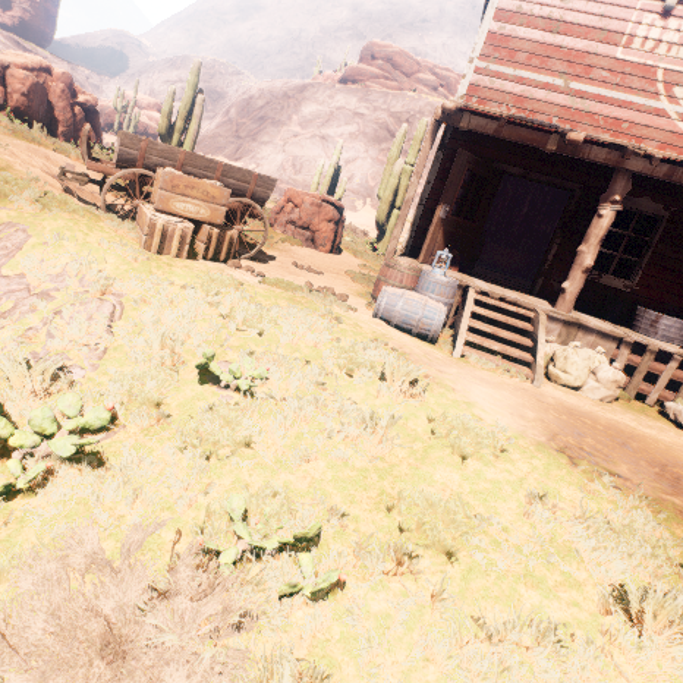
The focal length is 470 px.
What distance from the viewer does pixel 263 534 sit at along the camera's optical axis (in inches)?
131

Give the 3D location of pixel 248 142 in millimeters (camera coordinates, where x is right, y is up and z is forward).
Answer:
(-9284, 19699, 44354)

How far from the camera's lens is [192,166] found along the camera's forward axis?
25.0ft

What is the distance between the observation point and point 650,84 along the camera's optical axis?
8.95 m

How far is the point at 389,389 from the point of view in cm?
504

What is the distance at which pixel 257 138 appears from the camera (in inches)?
1739

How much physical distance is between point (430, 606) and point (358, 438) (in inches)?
56.6

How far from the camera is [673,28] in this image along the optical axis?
868 centimetres

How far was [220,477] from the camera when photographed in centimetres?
373

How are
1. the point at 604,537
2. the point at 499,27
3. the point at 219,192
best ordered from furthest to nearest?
the point at 499,27 > the point at 219,192 > the point at 604,537

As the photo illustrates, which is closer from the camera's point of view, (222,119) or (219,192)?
(219,192)

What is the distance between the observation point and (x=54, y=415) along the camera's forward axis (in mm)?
3540

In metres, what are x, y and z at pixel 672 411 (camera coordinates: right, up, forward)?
(5.07, -1.04, 7.89)

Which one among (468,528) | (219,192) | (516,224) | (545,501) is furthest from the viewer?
(516,224)

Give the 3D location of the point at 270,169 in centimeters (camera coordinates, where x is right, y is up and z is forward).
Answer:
(-626, 1503, 3932)

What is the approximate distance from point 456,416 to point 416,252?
243 inches

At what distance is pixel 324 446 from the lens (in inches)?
167

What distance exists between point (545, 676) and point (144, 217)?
6468 millimetres

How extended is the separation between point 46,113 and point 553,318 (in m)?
14.4

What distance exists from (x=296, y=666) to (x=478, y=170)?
873 cm

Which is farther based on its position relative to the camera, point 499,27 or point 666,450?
point 499,27

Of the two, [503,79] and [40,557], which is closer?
[40,557]

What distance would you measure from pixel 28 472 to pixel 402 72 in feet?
180
